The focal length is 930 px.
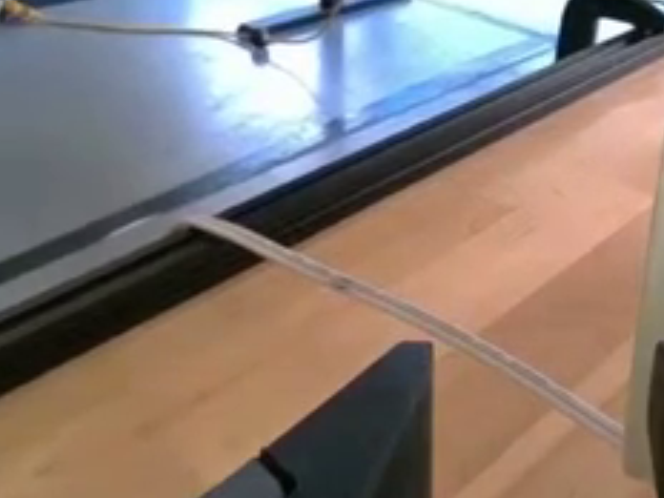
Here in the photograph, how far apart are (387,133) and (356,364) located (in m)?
0.173

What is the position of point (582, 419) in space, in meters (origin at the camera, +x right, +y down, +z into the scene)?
(0.089, 0.060, 0.320)

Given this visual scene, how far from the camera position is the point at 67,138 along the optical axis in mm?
2520

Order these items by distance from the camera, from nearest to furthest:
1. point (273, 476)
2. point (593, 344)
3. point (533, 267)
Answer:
point (273, 476)
point (593, 344)
point (533, 267)

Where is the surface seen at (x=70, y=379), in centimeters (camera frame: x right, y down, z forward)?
(-8.7, 4.4, 32.8)

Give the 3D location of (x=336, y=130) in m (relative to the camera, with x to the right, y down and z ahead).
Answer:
(0.021, -0.333, 2.611)

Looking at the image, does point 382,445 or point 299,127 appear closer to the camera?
point 382,445

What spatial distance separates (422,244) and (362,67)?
8.714 ft

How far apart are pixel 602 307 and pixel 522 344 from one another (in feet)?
0.156

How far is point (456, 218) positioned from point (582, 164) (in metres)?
0.101

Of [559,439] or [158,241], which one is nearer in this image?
[559,439]

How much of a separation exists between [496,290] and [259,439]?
0.421 feet

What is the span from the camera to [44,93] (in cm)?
275.7

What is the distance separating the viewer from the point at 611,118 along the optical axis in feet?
1.770

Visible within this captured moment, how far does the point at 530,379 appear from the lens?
335 millimetres

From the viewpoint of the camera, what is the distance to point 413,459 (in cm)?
8.1

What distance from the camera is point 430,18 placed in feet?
11.132

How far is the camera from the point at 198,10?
3360 millimetres

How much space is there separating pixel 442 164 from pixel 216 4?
122.06 inches

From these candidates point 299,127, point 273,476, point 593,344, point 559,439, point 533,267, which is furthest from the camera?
point 299,127

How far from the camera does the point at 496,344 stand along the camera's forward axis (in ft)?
1.159

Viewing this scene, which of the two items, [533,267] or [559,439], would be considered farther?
[533,267]

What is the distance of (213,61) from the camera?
3.001 meters
